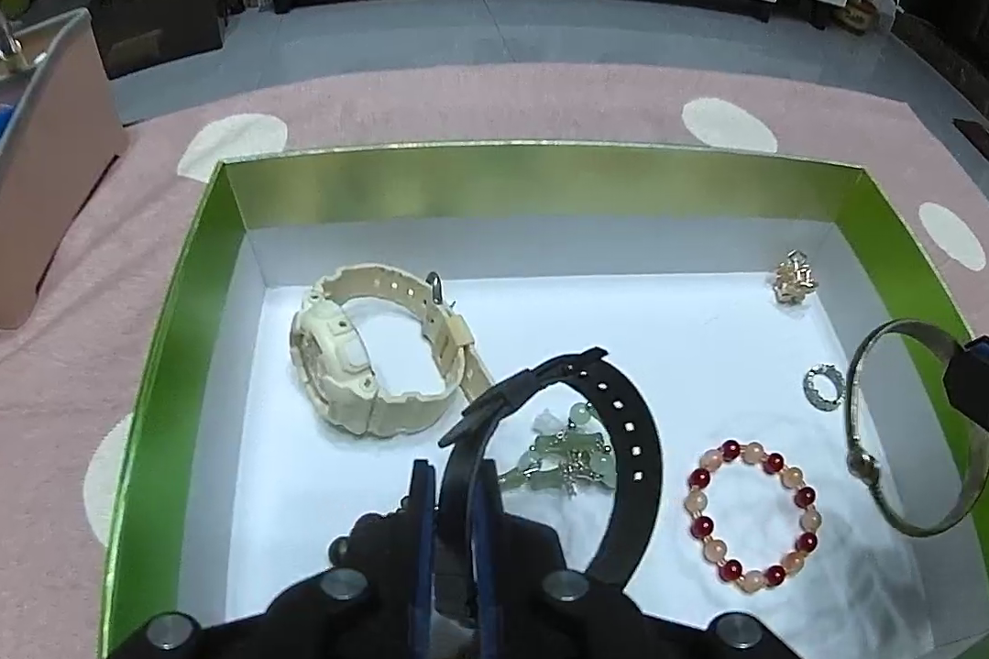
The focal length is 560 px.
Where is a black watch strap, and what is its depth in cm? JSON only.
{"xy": [585, 373], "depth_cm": 13.8}
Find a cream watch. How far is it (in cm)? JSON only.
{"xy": [330, 356], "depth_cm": 17.6}
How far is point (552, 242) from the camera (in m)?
0.23
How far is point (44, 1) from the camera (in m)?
1.99
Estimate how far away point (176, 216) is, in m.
0.28
